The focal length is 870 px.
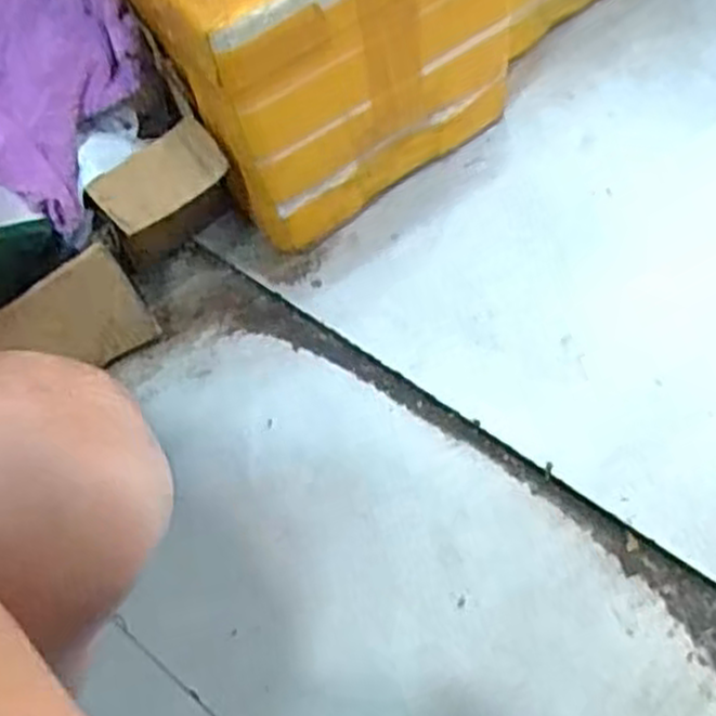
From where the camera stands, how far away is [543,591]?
715 millimetres

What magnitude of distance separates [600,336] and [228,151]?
381mm

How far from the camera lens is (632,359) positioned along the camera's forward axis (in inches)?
31.20

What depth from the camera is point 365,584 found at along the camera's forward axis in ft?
2.425

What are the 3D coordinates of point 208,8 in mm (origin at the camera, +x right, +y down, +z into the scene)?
(-112, -261, 630)

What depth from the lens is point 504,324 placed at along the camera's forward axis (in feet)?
2.671

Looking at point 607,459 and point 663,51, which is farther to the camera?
point 663,51

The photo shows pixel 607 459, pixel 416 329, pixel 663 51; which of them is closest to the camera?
pixel 607 459

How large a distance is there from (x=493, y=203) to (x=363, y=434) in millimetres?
277

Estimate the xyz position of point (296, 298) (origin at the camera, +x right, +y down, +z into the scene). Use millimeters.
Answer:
(-62, -60, 869)

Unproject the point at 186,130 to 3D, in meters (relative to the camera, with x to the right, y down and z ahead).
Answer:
(-0.154, -0.204, 0.767)

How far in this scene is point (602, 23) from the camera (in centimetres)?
97.1

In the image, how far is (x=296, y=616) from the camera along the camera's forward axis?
0.732 metres

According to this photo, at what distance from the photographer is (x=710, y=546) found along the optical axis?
707 mm

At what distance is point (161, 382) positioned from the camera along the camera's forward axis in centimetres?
84.3

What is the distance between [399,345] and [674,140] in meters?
0.386

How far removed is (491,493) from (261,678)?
23.9 centimetres

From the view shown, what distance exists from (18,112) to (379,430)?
43.8 centimetres

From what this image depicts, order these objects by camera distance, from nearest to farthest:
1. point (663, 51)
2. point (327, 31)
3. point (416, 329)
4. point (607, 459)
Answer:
point (327, 31) < point (607, 459) < point (416, 329) < point (663, 51)

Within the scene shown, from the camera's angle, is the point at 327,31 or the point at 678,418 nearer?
the point at 327,31

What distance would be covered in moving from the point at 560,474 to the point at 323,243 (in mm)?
327

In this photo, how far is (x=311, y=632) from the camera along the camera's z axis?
2.380ft

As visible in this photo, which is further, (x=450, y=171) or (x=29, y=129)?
(x=450, y=171)
